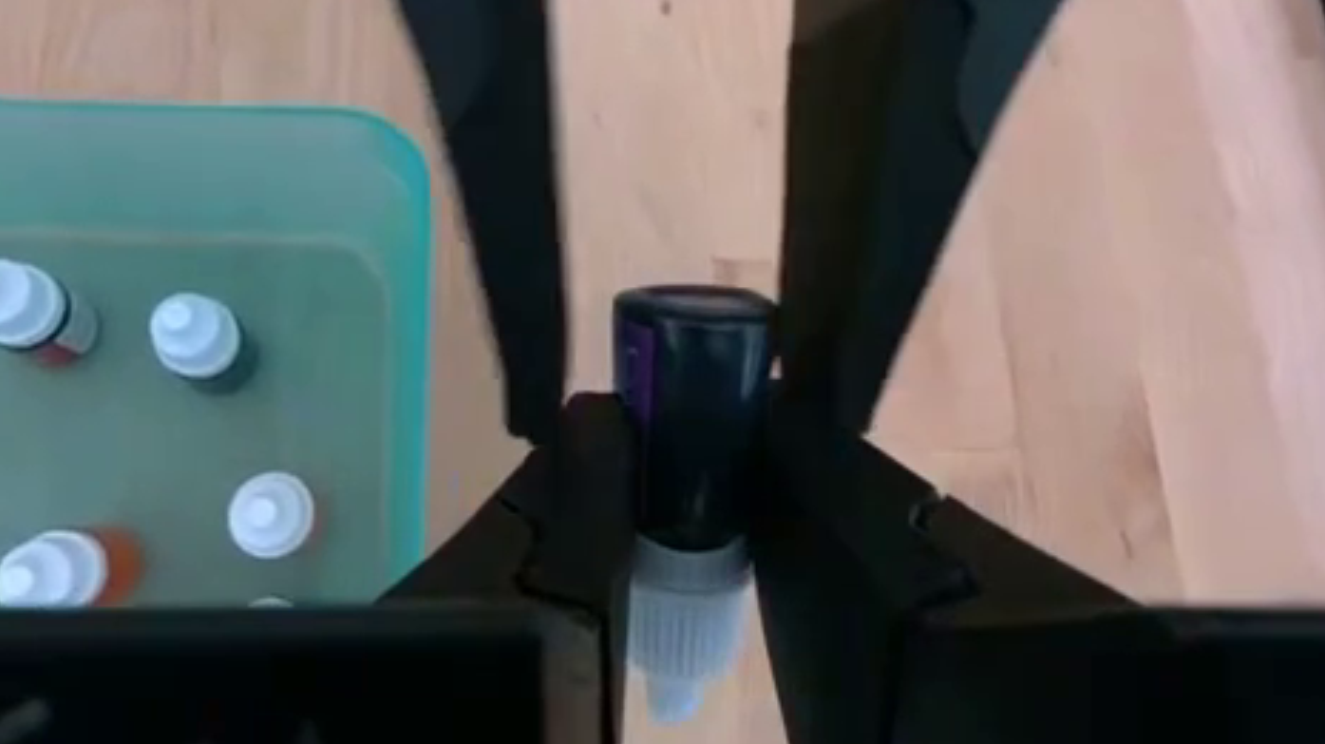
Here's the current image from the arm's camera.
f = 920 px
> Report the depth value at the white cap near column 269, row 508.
19.1cm
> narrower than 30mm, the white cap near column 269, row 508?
yes
